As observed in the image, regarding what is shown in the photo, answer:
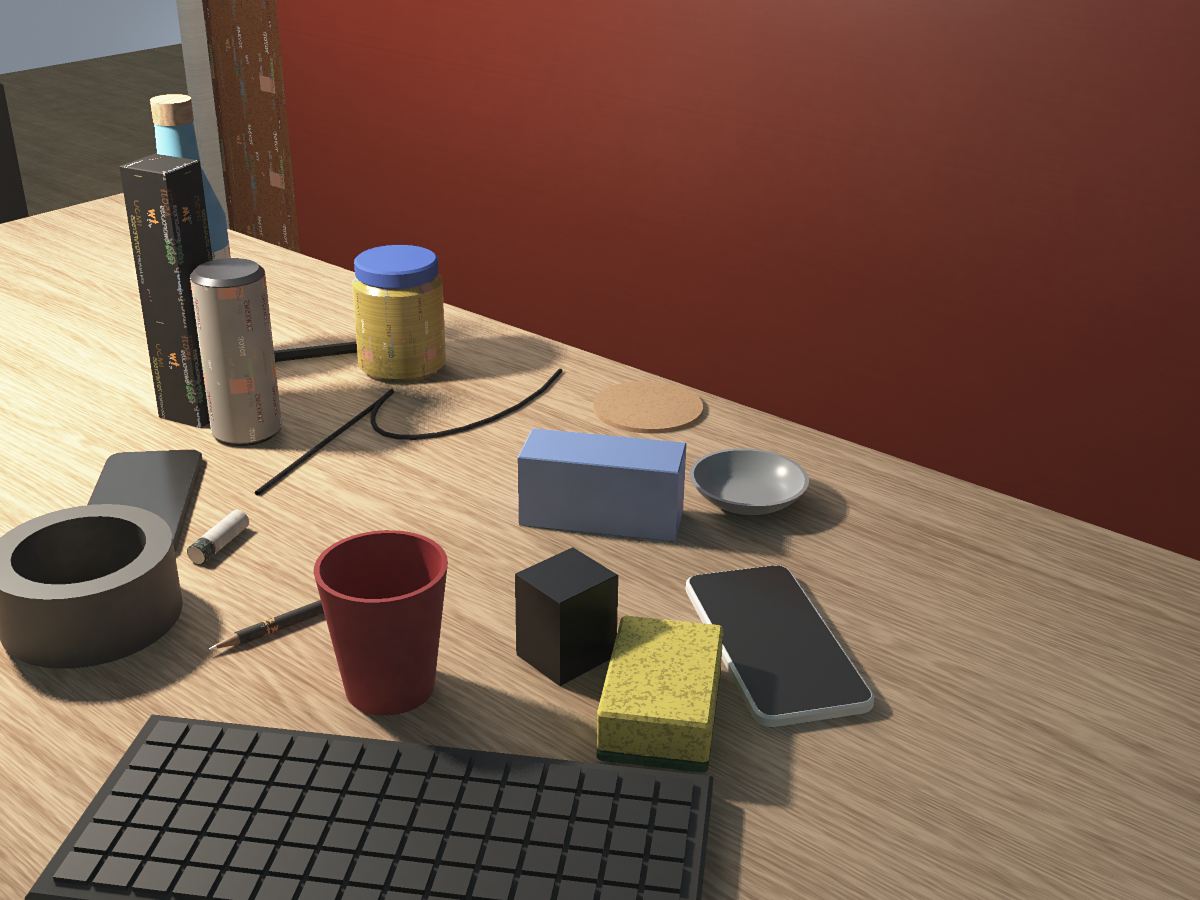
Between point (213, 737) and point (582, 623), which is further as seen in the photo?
point (582, 623)

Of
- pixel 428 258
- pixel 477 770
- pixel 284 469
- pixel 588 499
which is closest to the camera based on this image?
pixel 477 770

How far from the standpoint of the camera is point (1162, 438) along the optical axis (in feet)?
3.745

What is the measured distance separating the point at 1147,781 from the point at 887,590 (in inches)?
8.00

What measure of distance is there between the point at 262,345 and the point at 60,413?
19.9 cm

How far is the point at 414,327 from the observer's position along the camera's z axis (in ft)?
3.574

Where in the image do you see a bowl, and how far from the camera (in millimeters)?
(749, 480), 966 millimeters

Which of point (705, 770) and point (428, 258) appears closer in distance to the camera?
point (705, 770)

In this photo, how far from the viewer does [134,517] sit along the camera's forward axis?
823mm

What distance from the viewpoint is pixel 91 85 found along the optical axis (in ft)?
16.498

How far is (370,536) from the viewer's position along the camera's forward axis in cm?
74.5

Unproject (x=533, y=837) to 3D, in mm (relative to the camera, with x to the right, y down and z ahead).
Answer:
(-31, 183, 630)

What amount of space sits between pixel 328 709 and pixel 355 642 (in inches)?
2.25

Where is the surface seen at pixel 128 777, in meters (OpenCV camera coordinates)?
(-0.235, 0.163, 0.662)

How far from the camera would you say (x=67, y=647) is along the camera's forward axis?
760 mm

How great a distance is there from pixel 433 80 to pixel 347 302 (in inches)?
15.62

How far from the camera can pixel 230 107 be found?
2832 millimetres

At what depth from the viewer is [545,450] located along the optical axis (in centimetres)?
89.7

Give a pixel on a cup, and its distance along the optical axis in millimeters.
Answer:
(387, 629), 697 millimeters
